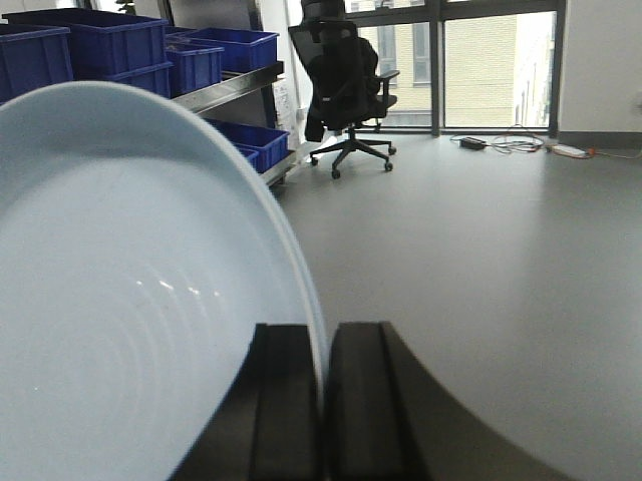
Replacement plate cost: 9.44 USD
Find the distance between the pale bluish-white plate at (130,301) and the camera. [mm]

163 millimeters

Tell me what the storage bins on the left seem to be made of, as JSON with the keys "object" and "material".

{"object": "storage bins", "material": "plastic"}

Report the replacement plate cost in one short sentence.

The replacement plate costs 9.44 USD.

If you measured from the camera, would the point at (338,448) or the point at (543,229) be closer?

The point at (338,448)

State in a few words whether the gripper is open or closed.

Closed or nearly closed

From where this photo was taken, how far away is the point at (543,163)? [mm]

2933 millimeters

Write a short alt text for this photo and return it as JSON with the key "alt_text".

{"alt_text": "A pale, smooth, rounded object close to the camera at a dark gripper, with a grey floor, an office chair, storage bins and large windows behind."}

